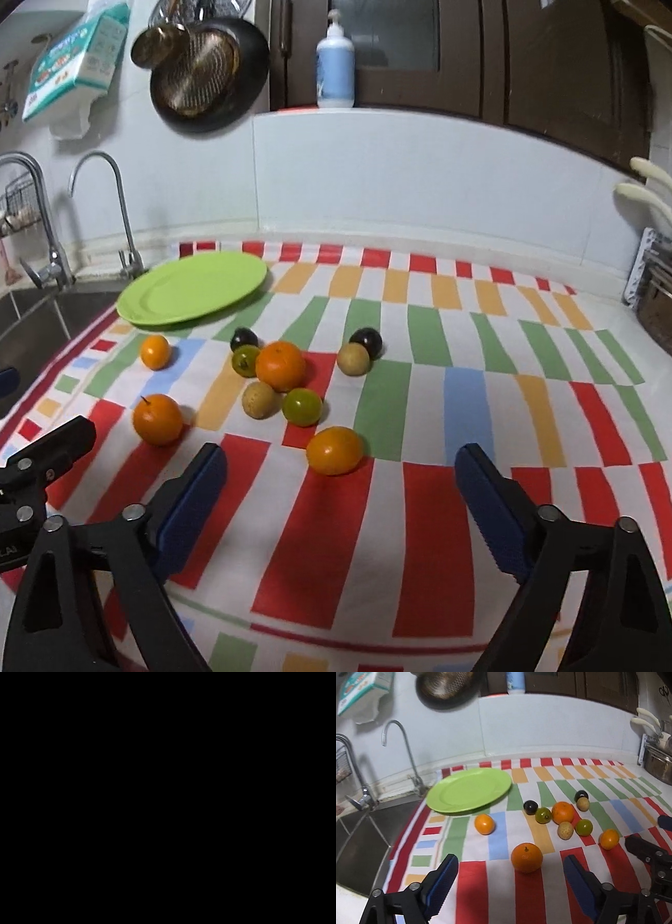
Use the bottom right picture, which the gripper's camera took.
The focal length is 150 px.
| farther of the green plate near (468,790) and the striped cloth near (473,894) | the green plate |
| the small orange near (484,824) width estimate | 1.5in |
| width of the stemmed orange near (526,857) in scene | 1.5in |
| range the stemmed orange near (526,857) to the small orange near (484,824) | 3.7in |
